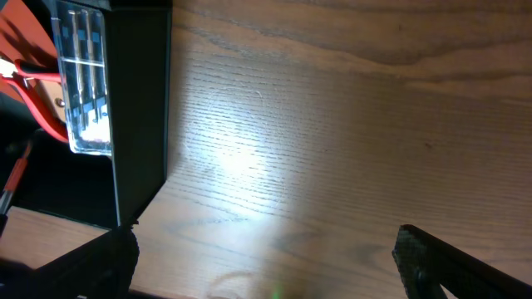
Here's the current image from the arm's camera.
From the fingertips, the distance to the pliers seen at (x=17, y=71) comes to 26 cm.
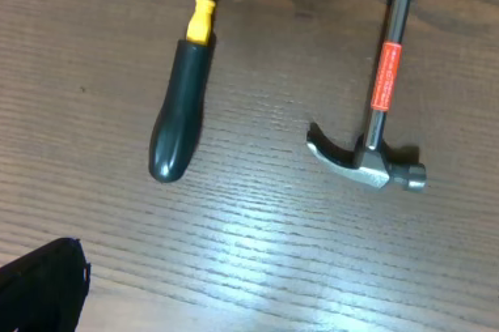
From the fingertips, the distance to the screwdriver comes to 14 cm.
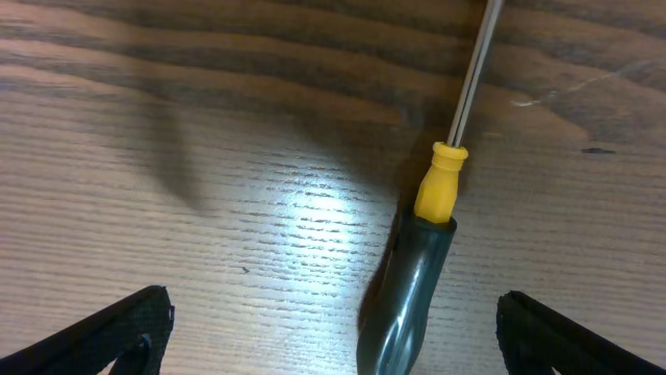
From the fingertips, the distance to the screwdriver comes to 4 cm.
